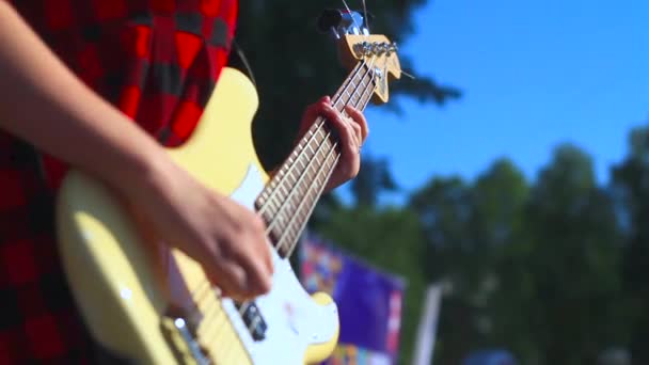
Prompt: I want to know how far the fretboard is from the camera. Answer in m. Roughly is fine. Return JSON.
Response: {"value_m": 3.2}

